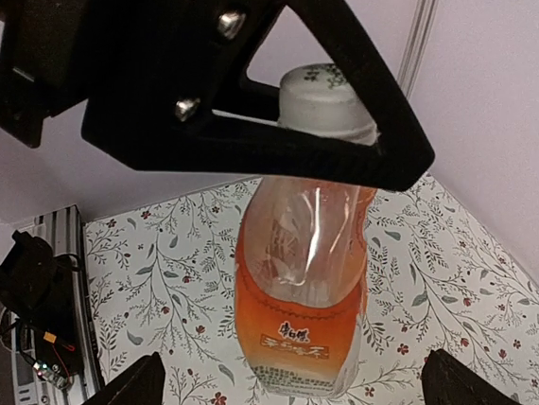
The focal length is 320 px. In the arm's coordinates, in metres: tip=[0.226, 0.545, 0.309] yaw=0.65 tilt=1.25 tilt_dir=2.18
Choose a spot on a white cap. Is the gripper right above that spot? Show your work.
White cap: pixel (320, 104)
Going straight down, the gripper lands: below the picture
Offset right in the picture ≈ 0.001 m
Offset up in the picture ≈ 0.042 m
Picture right, in the arm's axes = (cos(yaw), sin(yaw)) = (cos(0.65), sin(0.65)) = (0.796, 0.605)
Picture up, in the arm's axes = (-sin(yaw), cos(yaw)) = (-0.605, 0.796)
Move = offset right * picture right + offset up * picture up = 0.001 * (0.796, 0.605) + 0.042 * (-0.605, 0.796) = (-0.025, 0.034) m
Target = tip + move = (0.226, 0.545) + (-0.025, 0.034) = (0.201, 0.579) m
Length of the move = sqrt((-0.025)^2 + 0.034^2) = 0.042 m
Lined up (within 0.02 m)? 0.042 >= 0.02, so no
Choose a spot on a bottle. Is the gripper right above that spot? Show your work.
Bottle: pixel (301, 251)
Going straight down, the gripper lands: below the picture
Offset right in the picture ≈ 0.000 m
Offset up in the picture ≈ 0.029 m
Picture right, in the arm's axes = (cos(yaw), sin(yaw)) = (cos(0.65), sin(0.65)) = (0.796, 0.605)
Picture up, in the arm's axes = (-sin(yaw), cos(yaw)) = (-0.605, 0.796)
Move = offset right * picture right + offset up * picture up = 0.000 * (0.796, 0.605) + 0.029 * (-0.605, 0.796) = (-0.018, 0.023) m
Target = tip + move = (0.226, 0.545) + (-0.018, 0.023) = (0.208, 0.568) m
Length of the move = sqrt((-0.018)^2 + 0.023^2) = 0.029 m
Lined up (within 0.02 m)? 0.029 >= 0.02, so no
